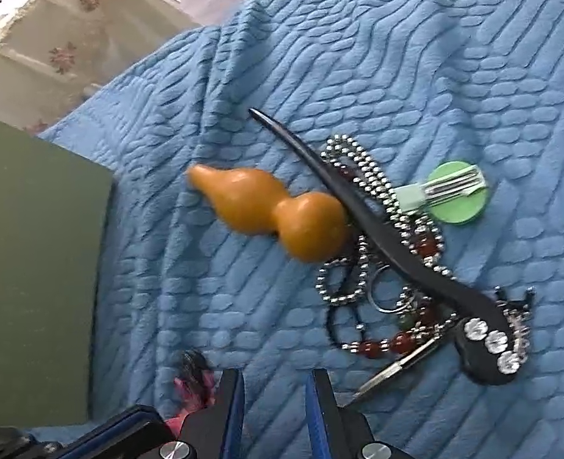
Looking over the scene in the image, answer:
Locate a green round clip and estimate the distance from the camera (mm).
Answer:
[458, 195], 130 mm

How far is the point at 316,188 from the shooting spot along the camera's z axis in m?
0.170

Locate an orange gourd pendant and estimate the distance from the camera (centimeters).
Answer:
[278,213], 14.8 centimeters

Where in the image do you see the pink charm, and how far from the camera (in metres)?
(189, 386), 0.160 metres

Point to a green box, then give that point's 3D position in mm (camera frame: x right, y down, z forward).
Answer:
(16,274), at (-152, 20, 175)

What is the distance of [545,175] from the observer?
124mm

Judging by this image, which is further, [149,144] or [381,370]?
[149,144]

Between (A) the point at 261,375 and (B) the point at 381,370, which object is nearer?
(B) the point at 381,370

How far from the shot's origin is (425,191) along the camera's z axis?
0.134 meters

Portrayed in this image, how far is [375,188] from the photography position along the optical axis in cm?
15.2

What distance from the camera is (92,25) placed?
0.568 meters

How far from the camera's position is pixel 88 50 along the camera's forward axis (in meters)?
0.564

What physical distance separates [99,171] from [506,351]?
25.7 centimetres

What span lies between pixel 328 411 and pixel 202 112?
0.191 meters

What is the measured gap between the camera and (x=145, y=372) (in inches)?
6.82

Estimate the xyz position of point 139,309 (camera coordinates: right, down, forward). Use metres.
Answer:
(-0.075, 0.041, 0.185)

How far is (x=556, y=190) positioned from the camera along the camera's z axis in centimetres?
12.1

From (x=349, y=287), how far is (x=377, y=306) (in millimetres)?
14

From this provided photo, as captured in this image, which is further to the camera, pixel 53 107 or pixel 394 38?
pixel 53 107

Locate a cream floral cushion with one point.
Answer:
(52,29)

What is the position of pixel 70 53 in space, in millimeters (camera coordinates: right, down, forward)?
(-362, -325, 532)

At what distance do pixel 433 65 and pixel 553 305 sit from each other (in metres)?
0.119
